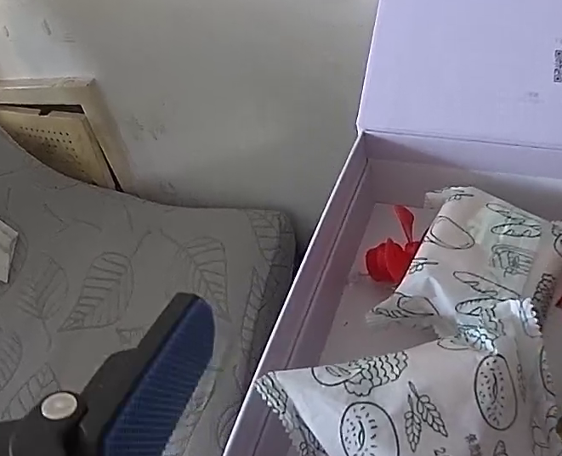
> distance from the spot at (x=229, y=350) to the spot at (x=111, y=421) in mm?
542 mm
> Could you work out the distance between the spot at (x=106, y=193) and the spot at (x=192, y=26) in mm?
331 mm
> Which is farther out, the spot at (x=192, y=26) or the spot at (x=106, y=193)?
the spot at (x=106, y=193)
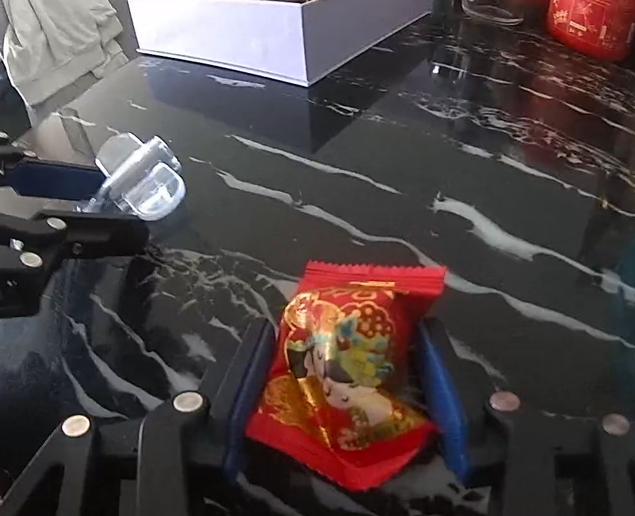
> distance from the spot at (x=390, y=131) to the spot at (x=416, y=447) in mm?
166 mm
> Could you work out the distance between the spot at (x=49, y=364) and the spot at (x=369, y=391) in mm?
129 mm
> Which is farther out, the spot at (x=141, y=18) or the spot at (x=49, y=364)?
the spot at (x=141, y=18)
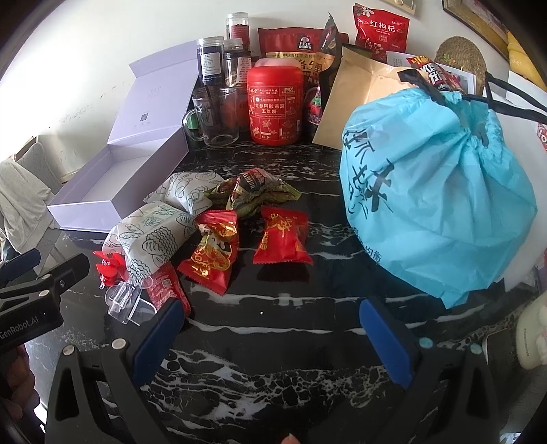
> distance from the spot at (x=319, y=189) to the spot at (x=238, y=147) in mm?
192 mm
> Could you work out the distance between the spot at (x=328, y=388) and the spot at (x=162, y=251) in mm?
194 mm
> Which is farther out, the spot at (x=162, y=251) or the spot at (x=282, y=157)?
the spot at (x=282, y=157)
